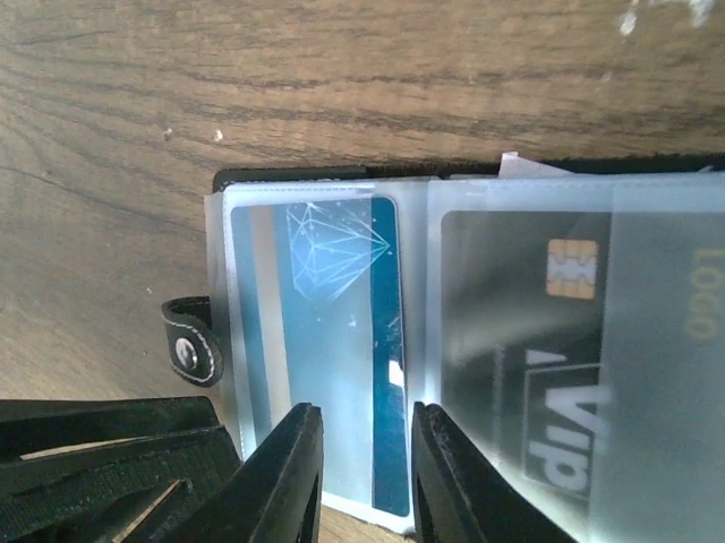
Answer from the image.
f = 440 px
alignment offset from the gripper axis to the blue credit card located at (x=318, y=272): Left 1 cm, then up 2 cm
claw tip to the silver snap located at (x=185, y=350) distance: 6 cm
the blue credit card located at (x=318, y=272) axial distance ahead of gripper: 3 cm
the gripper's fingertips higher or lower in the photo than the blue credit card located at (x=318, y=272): Lower
